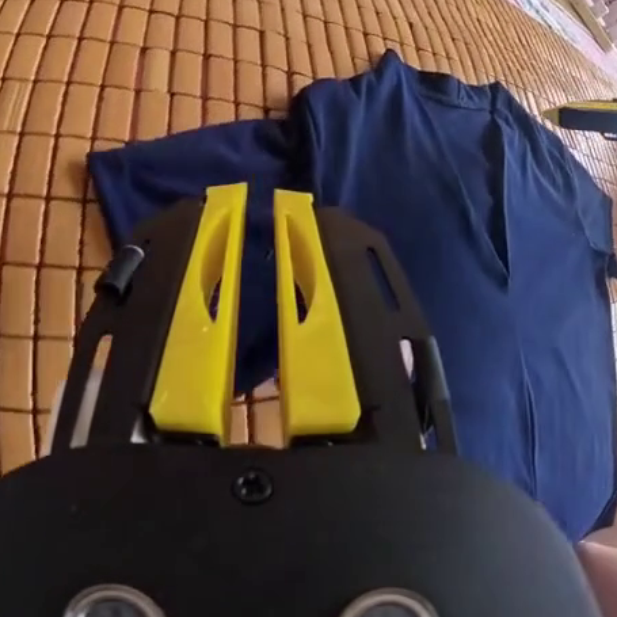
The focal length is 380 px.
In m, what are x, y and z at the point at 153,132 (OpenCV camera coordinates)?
(-0.119, -0.130, 0.253)

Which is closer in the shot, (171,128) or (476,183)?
(171,128)

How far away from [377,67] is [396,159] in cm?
11.3

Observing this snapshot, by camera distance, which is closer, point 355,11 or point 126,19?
point 126,19

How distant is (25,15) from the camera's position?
0.647 feet

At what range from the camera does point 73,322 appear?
0.738ft

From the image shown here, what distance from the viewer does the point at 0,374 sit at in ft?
0.660

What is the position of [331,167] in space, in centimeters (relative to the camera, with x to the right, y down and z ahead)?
(2.1, -11.7, 30.6)

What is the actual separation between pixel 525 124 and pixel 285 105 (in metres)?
0.390

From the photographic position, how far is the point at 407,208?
34.5 centimetres

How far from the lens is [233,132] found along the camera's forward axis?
0.891 ft

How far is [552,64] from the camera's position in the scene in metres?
0.623

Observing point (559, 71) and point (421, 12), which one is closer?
point (421, 12)

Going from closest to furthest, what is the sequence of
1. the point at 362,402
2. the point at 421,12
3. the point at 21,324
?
the point at 362,402, the point at 21,324, the point at 421,12

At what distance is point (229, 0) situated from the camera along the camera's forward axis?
28.9 cm

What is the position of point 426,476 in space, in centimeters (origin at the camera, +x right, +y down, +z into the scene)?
(1.9, 2.8, 5.9)

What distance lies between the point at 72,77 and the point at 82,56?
2.4 centimetres

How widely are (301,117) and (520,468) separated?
17.00 inches

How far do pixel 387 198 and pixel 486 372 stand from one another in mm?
203

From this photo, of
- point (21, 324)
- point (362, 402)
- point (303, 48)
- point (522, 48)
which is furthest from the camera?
point (522, 48)

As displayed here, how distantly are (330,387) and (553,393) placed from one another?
1.582ft

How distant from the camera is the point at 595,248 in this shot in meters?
0.527

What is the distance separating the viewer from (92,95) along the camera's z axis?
23.0cm
